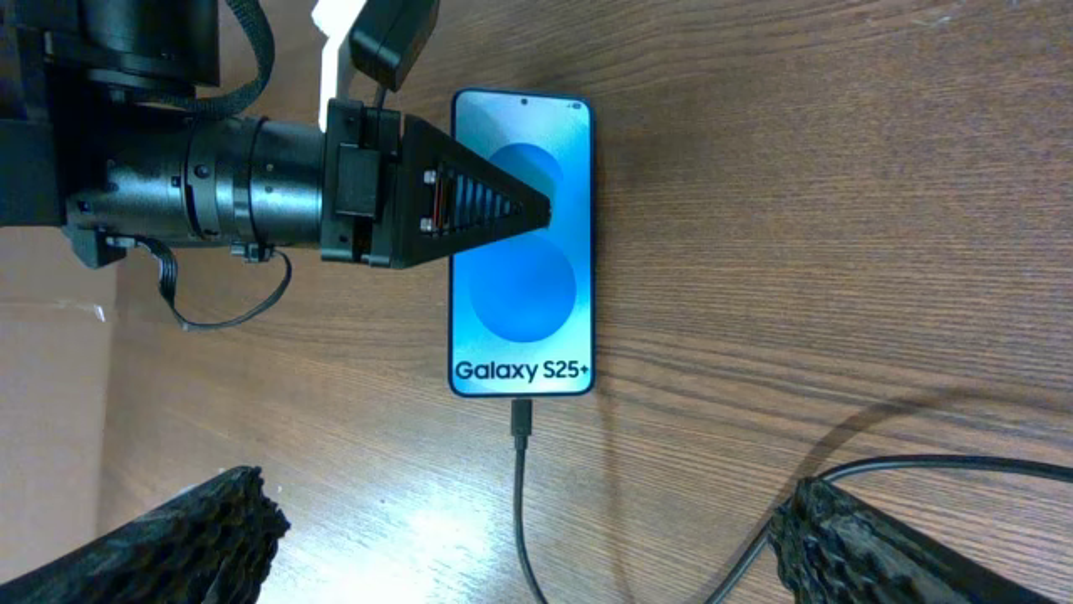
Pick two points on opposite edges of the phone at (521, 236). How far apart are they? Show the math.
Actual size ≈ 16.0 cm
Endpoints: (521, 93), (521, 395)
Apparent size = 395 − 93 = 302 px
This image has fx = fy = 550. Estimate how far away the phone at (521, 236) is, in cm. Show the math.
Distance = focal length × actual size / apparent size = 550 × 16.0 / 302 = 29.1 cm
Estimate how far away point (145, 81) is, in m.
0.19
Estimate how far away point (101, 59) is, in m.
0.18
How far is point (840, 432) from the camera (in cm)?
21.9
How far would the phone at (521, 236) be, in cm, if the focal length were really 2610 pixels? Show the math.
Distance = focal length × actual size / apparent size = 2610 × 16.0 / 302 = 138.3 cm
